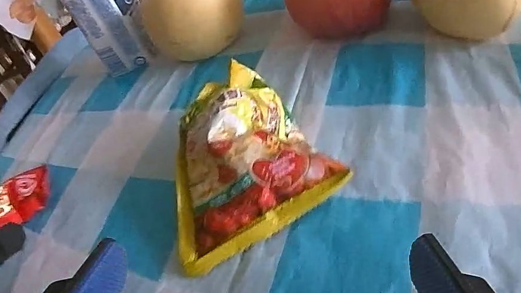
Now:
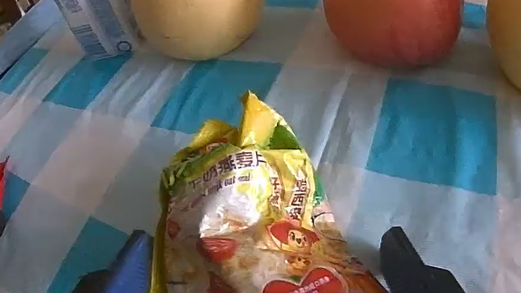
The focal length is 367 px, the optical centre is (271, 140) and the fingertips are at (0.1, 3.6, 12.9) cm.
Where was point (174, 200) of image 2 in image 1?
[190, 130]
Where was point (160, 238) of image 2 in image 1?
[182, 161]
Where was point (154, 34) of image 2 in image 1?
[164, 43]
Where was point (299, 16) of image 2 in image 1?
[273, 16]
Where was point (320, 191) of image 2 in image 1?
[289, 117]
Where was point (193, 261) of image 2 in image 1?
[206, 162]
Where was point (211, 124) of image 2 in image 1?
[209, 85]
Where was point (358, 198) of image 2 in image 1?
[321, 123]
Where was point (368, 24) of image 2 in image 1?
[315, 8]
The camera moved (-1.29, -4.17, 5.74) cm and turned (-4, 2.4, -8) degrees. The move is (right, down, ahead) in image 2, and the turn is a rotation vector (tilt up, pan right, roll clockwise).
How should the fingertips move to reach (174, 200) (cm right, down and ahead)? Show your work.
Same point in image 1: (190, 130)
Lens distortion: small
Without the rotation = (190, 130) rotated by (4, -2.4, 8) degrees = (177, 92)
Shift in y = 92 - 200 = -108 px
Pixels from centre = 92 - 140 = -48 px
Depth = (focal length * move down - pixels from centre * move ahead) / shift = (367 * (-4.17) - (-48) * 5.74) / (-108) = (-1530.39 - (-275.52)) / (-108) = -1254.87 / (-108) = 11.6 cm
Right of the camera ~ -3.2 cm
Down from the camera ~ 2.0 cm
Offset = (right, down, depth) - fingertips = (-3.2, 2.0, 11.6) - (0.1, 3.6, 12.9) = (-3.3, -1.6, -1.3) cm
Between the fingers? no
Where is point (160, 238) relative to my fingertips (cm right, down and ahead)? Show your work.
Same point in image 1: (182, 161)
Lens distortion: small
Without the rotation = (182, 161) rotated by (4, -2.4, 8) degrees = (165, 122)
Shift in y = 122 - 238 = -116 px
Pixels from centre = 122 - 140 = -18 px
Depth = (focal length * move down - pixels from centre * move ahead) / shift = (367 * (-4.17) - (-18) * 5.74) / (-116) = (-1530.39 - (-103.32)) / (-116) = -1427.07 / (-116) = 12.3 cm
Right of the camera ~ -4.0 cm
Down from the camera ~ 3.5 cm
Offset = (right, down, depth) - fingertips = (-4.0, 3.5, 12.3) - (0.1, 3.6, 12.9) = (-4.1, -0.1, -0.6) cm
Between the fingers? maybe
